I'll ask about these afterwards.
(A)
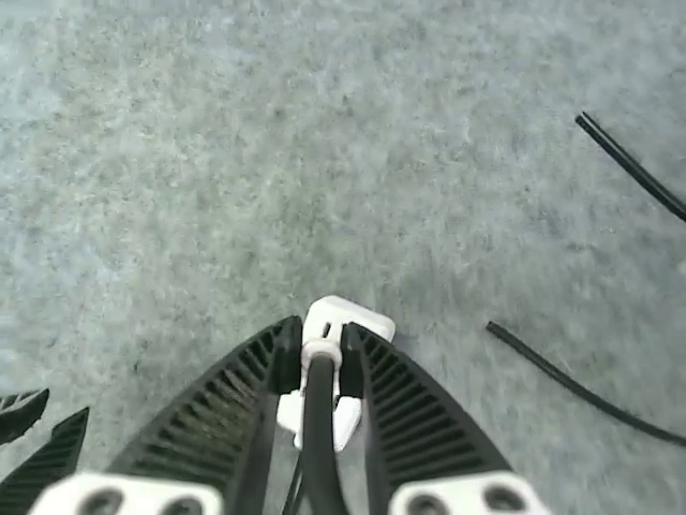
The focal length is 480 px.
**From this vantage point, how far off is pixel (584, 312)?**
roughly 0.178 m

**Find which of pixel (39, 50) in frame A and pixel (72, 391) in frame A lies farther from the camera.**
pixel (39, 50) in frame A

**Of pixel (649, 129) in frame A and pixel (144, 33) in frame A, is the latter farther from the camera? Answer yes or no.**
yes

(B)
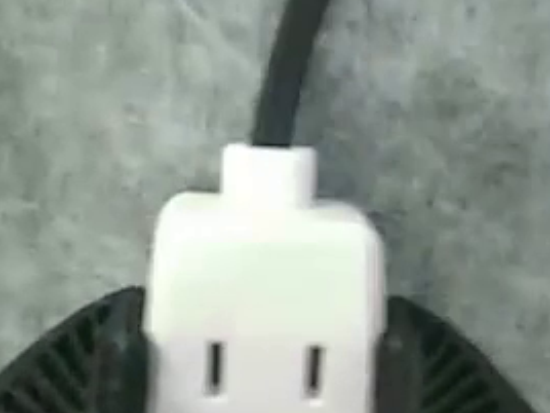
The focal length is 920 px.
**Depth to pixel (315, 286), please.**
roughly 0.113 m

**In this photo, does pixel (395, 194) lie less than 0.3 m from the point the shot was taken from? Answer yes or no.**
yes

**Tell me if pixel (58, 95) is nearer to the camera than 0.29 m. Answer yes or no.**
yes

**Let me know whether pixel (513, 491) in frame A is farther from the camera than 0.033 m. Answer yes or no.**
yes

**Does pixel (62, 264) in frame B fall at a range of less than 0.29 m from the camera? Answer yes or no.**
yes

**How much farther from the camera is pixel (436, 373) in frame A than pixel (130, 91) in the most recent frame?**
0.058 m

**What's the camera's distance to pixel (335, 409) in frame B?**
roughly 0.116 m

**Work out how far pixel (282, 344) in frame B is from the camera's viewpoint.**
roughly 0.115 m

